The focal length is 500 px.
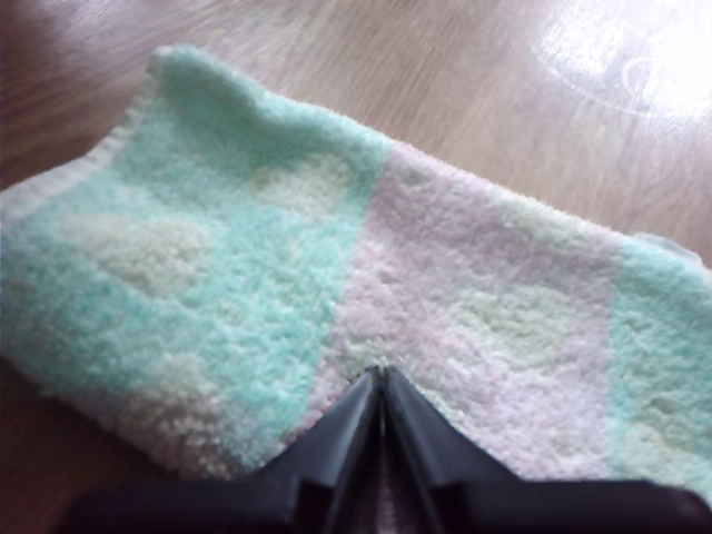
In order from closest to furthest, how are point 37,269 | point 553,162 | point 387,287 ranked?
point 37,269 → point 387,287 → point 553,162

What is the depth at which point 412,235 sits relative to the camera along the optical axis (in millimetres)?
148

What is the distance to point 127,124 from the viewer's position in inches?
5.81

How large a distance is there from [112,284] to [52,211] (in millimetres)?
25

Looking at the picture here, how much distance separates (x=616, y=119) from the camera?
0.246m

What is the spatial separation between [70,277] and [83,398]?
27 mm

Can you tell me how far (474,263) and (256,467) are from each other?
81 millimetres

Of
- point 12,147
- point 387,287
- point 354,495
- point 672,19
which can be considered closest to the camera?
point 354,495

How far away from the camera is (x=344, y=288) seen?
0.442 ft

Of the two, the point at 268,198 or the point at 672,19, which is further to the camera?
the point at 672,19

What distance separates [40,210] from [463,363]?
11.1 centimetres

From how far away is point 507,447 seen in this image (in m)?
0.124

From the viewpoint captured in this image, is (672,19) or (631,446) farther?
(672,19)

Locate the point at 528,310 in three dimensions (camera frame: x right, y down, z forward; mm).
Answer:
(47, 11, 144)

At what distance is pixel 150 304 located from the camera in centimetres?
11.7

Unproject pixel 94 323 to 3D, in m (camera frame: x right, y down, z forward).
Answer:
(-0.059, 0.011, 0.111)

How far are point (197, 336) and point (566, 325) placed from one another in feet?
0.327

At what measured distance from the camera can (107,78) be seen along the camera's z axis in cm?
19.0

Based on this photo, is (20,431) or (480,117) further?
(480,117)

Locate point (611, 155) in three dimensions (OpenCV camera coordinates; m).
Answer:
(0.111, -0.053, 0.227)

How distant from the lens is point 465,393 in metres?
0.130

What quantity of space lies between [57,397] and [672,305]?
16.3cm

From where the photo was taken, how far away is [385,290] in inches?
5.42
